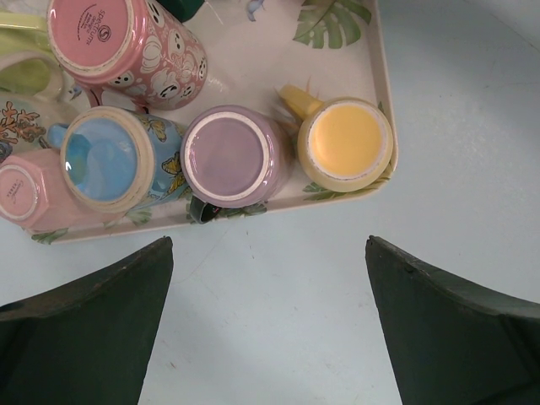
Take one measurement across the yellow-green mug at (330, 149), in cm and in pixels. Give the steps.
True size ≈ 6.4 cm
Edge pixels: (323, 187), (340, 98)
Size in pixels = sqrt((340 - 323)^2 + (187 - 98)^2) = 91 px
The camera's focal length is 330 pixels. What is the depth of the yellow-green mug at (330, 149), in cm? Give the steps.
Depth = focal length * true size / size in pixels = 330 * 6.4 / 91 = 23.2 cm
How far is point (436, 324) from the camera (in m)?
0.085
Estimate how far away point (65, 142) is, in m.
0.254
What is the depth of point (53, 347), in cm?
6.9
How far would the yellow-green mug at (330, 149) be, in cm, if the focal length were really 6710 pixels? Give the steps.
Depth = focal length * true size / size in pixels = 6710 * 6.4 / 91 = 471.9 cm
